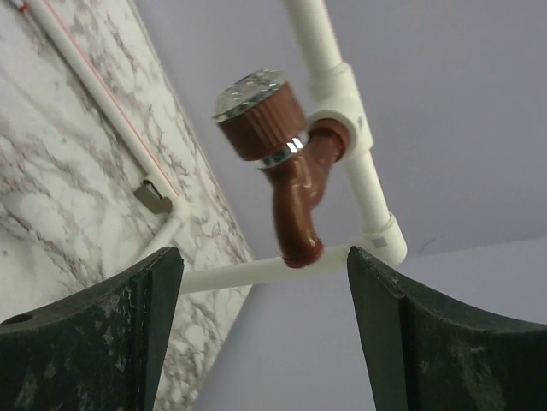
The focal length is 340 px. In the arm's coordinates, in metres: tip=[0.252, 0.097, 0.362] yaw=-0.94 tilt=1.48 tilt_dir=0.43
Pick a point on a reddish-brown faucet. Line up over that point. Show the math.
Reddish-brown faucet: pixel (261, 117)
Spot straight below the gripper: left of the image
Offset right in the image ≈ -0.032 m (measured in the arm's xy plane; from this camera angle, the point appears right of the landing spot)
Offset up in the image ≈ 0.046 m
Image right, in the arm's axes = (cos(yaw), sin(yaw)) = (cos(-0.94), sin(-0.94)) = (0.590, -0.808)
Image up, in the arm's axes = (-sin(yaw), cos(yaw)) = (0.808, 0.590)
Move = offset right × image right + offset up × image up = -0.032 × (0.590, -0.808) + 0.046 × (0.808, 0.590) = (0.018, 0.053) m
Target = tip + move = (0.252, 0.097) + (0.018, 0.053) = (0.270, 0.150) m
Distance to move = √(0.018² + 0.053²) = 0.056 m
Lined up already (within 0.02 m)? 0.056 ≥ 0.02, so no
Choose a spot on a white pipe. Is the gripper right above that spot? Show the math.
White pipe: pixel (270, 270)
Spot straight below the gripper: left of the image
Offset right in the image ≈ 0.178 m
Offset up in the image ≈ 0.054 m
Image right, in the arm's axes = (cos(yaw), sin(yaw)) = (cos(-0.94), sin(-0.94)) = (0.590, -0.808)
Image up, in the arm's axes = (-sin(yaw), cos(yaw)) = (0.808, 0.590)
Move = offset right × image right + offset up × image up = 0.178 × (0.590, -0.808) + 0.054 × (0.808, 0.590) = (0.149, -0.112) m
Target = tip + move = (0.252, 0.097) + (0.149, -0.112) = (0.401, -0.015) m
Distance to move = √(0.149² + (-0.112)²) = 0.186 m
Lined up (within 0.02 m)? 0.186 ≥ 0.02, so no
